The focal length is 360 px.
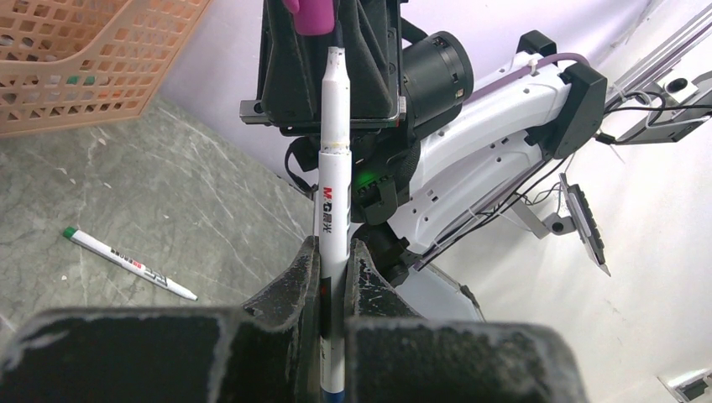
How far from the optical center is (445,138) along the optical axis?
322mm

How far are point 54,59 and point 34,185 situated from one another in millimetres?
198

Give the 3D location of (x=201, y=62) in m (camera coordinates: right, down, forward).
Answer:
(-0.269, -0.246, 0.628)

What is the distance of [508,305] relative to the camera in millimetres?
1319

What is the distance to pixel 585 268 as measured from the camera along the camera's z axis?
1.282 meters

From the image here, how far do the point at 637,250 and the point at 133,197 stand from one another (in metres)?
1.524

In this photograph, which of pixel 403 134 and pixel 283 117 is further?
pixel 403 134

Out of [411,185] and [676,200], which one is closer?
[411,185]

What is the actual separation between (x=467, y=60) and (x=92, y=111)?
422 millimetres

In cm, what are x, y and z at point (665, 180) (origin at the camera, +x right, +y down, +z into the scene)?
(95.5, -7.3, 110.2)

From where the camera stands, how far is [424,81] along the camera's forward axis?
0.253 meters

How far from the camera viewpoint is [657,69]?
66.2 centimetres

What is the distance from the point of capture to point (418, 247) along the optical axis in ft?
1.513

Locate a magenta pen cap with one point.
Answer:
[315,13]

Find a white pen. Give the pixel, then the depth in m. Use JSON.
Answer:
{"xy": [332, 193], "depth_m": 0.117}

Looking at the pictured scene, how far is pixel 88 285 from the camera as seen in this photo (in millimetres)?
304

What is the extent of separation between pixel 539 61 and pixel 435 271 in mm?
687

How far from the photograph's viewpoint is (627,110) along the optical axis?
0.678 meters

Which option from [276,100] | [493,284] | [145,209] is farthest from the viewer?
[493,284]
